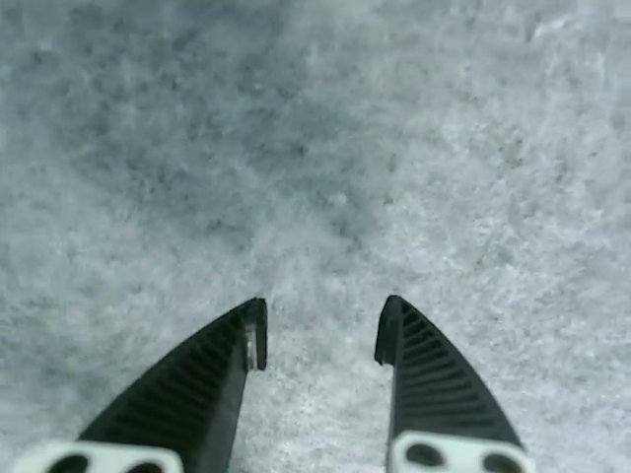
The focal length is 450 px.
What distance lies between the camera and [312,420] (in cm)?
16.4

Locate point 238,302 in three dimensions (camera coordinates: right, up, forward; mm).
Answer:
(-24, -23, 149)

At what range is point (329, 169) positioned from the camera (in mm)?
135

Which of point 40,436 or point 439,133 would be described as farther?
point 40,436

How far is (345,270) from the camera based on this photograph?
146mm

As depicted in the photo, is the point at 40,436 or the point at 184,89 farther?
the point at 40,436

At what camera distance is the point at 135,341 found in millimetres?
154

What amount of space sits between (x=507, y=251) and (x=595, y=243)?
0.028m

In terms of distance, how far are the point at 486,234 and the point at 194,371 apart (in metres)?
0.097

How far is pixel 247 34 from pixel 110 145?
0.052 metres

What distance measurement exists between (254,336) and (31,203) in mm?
84

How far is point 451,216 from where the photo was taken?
0.460ft

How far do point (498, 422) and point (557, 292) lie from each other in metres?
0.084

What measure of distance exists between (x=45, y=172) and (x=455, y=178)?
0.124 metres

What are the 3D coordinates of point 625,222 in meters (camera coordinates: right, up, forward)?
(0.100, 0.003, 0.141)

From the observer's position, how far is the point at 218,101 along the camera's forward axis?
0.129m

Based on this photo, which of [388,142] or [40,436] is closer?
[388,142]

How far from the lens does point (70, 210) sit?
0.458 ft

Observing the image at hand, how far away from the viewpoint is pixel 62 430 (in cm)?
16.6

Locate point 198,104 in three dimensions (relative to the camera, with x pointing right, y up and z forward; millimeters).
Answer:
(-32, 37, 129)

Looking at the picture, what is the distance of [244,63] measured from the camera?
12.6 centimetres
